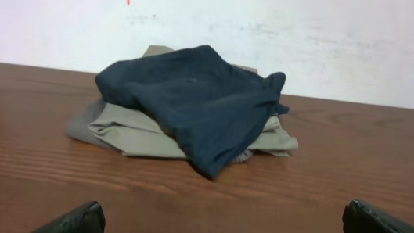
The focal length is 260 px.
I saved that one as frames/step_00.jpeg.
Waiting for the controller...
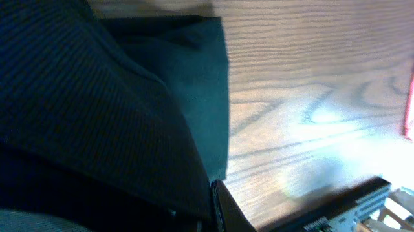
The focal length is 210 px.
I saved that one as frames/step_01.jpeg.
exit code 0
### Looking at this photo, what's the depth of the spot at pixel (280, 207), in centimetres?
It's 30.7 cm away.

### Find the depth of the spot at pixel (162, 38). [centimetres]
Its depth is about 16.1 cm.

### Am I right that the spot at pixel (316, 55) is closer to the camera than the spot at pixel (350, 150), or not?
yes

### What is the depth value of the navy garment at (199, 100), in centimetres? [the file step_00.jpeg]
Looks like 37.9 cm.

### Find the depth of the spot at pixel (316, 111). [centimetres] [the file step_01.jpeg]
Looks like 26.9 cm.

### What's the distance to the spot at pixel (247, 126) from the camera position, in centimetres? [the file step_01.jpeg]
23.2 cm or so.

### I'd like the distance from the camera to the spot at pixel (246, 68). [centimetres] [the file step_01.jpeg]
The depth is 20.7 cm.

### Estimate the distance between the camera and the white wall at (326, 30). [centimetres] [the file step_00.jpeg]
I'd say 52.8 cm.

